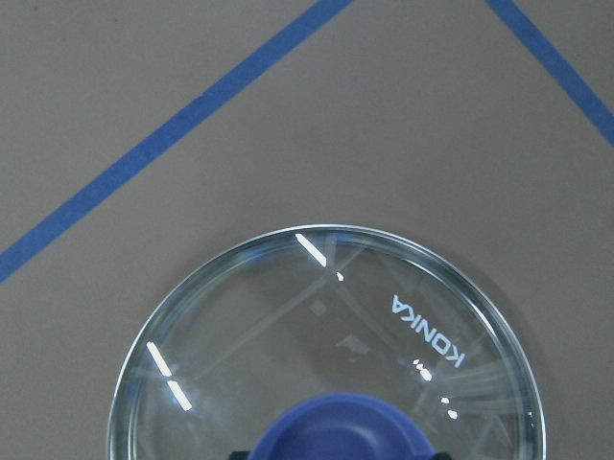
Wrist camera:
<question>Estimate the camera's range to the point at (566,339). (in cm)</question>
<answer>19.8</answer>
<question>what depth is the point at (303,268) at
(in cm)</question>
<answer>19.3</answer>
<question>Can the camera see the lid knob right now?</question>
<answer>yep</answer>
